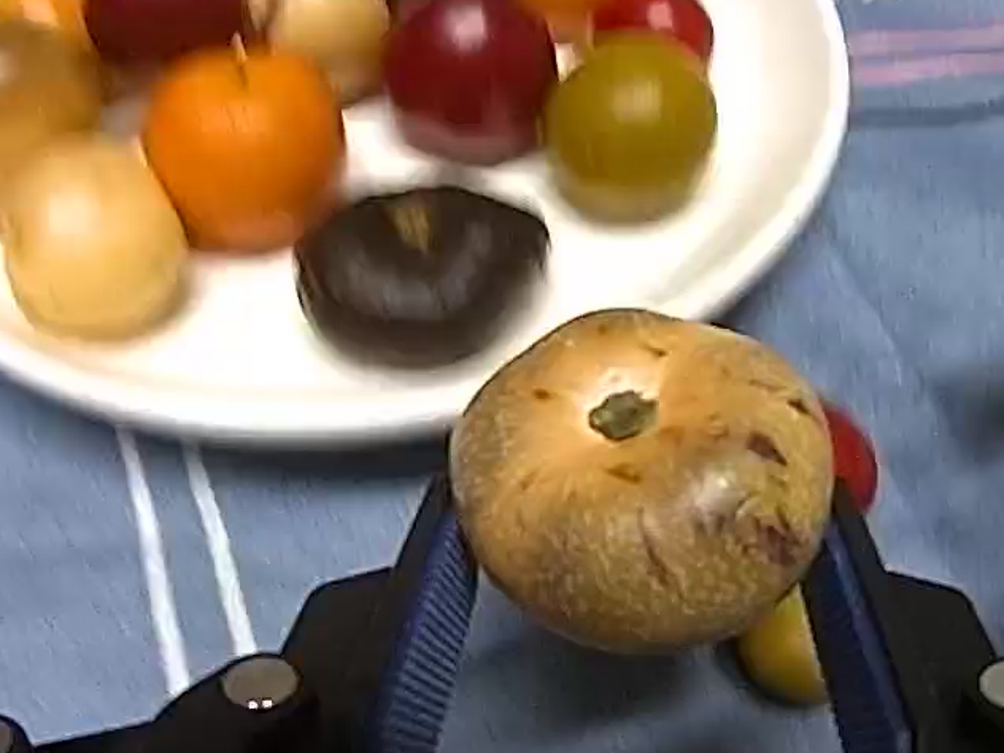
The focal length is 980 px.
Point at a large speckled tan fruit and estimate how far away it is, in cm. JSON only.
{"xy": [644, 483], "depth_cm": 9.7}
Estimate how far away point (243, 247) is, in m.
0.194
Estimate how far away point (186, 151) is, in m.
0.180
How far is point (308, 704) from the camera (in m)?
0.073
